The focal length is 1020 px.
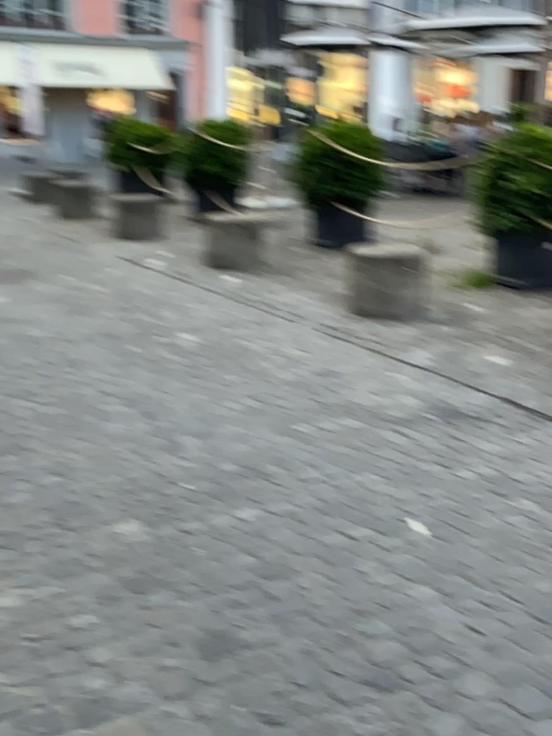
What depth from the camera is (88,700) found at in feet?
7.55

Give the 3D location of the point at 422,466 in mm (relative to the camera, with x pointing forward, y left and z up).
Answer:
(3773, -541, -364)

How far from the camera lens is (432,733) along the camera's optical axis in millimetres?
2153

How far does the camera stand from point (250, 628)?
260 centimetres

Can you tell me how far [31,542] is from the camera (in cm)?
313

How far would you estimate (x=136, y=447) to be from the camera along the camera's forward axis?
397 cm

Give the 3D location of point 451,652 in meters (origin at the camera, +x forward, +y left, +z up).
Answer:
(2.47, -0.42, -0.68)

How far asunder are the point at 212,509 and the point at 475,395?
74.3 inches

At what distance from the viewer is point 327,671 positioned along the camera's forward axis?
2.40m

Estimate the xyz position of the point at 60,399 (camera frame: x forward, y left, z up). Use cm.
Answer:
(461, 97, -14)

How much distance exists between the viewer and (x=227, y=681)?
236 cm

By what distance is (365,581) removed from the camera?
2850 millimetres

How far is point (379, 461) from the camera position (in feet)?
12.5
